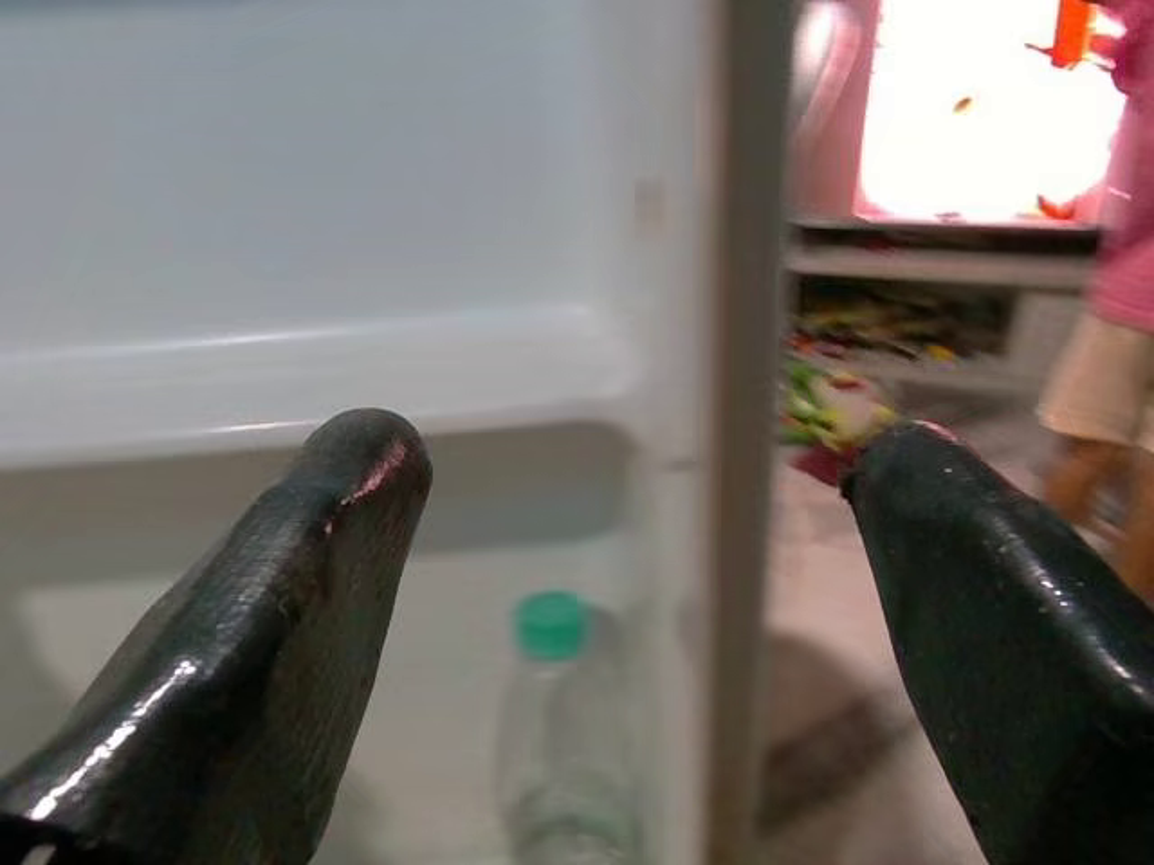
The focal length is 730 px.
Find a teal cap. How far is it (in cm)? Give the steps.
Pixel: (550, 617)
Edge pixels: (516, 626), (588, 626)
Apparent size = 588 - 516 = 72 px
Real size ≈ 2.8 cm
Depth = focal length × real size / apparent size = 730 × 2.8 / 72 = 28.4 cm
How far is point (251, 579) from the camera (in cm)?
6.2
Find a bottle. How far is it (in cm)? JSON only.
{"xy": [567, 793], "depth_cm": 31.9}
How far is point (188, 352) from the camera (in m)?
0.236
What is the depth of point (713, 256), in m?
0.183
